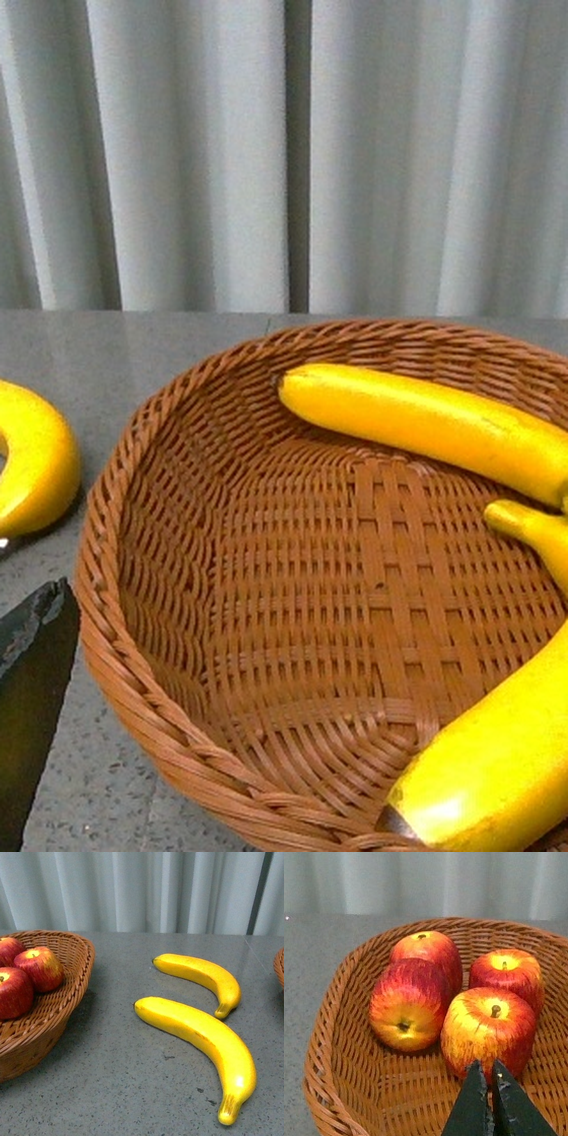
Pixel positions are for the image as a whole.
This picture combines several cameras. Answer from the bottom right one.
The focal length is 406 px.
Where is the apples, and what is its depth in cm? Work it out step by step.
Pixel: (490, 1027)
Edge pixels: (442, 1027), (533, 1040)
Size in the image = sqrt((533 - 442)^2 + (1040 - 1027)^2) = 92 px
Physical size: about 6.4 cm
Depth = focal length * physical size / size in the image = 406 * 6.4 / 92 = 28.2 cm
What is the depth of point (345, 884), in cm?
65.7
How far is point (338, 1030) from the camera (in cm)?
28.6
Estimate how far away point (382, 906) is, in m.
0.679
